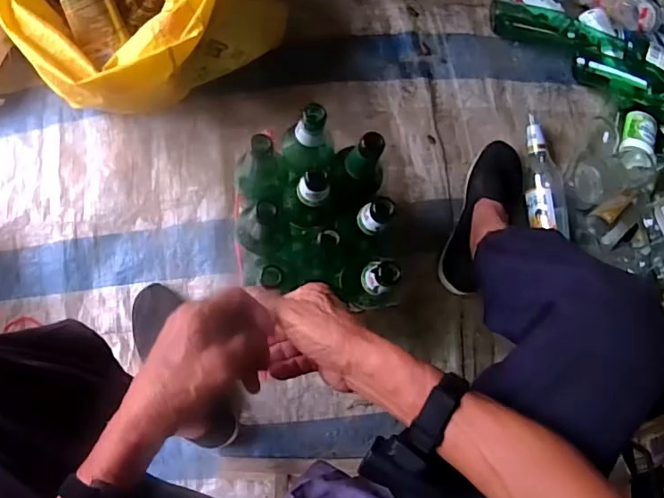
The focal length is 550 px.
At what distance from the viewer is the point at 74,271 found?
2.614 feet

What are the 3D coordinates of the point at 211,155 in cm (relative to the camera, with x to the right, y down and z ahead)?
(-18.4, -14.8, 84.1)

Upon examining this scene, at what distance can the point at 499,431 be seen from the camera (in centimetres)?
36.9

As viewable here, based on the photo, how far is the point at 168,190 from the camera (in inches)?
32.64

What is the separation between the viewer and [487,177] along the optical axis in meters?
0.838

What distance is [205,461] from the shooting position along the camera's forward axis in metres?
0.766

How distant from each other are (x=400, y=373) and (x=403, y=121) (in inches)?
22.30

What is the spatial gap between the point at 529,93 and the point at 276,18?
0.454 m

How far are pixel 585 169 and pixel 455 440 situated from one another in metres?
0.580

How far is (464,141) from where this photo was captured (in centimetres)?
90.1

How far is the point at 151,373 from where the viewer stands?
372 mm

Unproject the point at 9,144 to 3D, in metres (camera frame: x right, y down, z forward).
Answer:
(-0.546, -0.199, 0.825)

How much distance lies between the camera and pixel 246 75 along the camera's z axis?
874 mm

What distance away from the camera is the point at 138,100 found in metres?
0.663

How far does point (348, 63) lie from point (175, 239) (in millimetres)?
410

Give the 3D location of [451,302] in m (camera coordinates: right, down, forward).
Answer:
(0.190, 0.079, 0.851)
